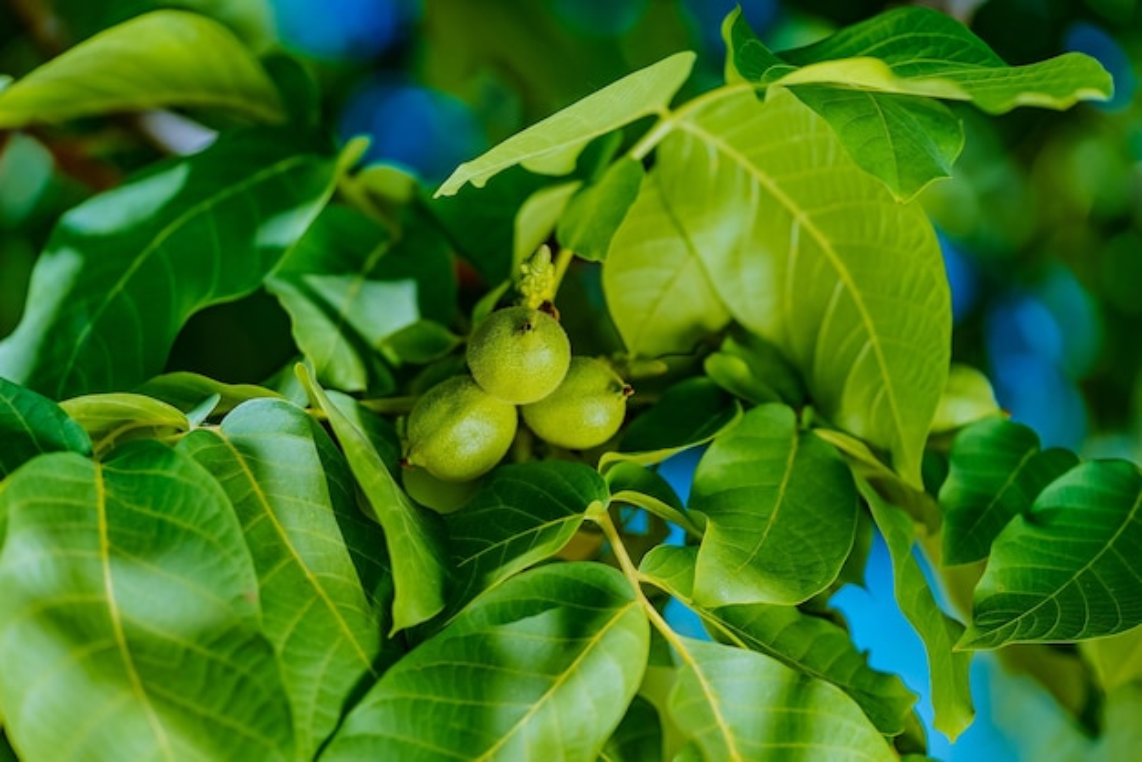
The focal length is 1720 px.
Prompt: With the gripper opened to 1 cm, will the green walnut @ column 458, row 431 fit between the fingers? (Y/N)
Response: N

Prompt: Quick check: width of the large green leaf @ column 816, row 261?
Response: About 6.2 cm

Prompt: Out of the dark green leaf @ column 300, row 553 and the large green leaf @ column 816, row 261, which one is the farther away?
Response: The large green leaf

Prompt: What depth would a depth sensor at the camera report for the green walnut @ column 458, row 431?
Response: About 46.0 cm

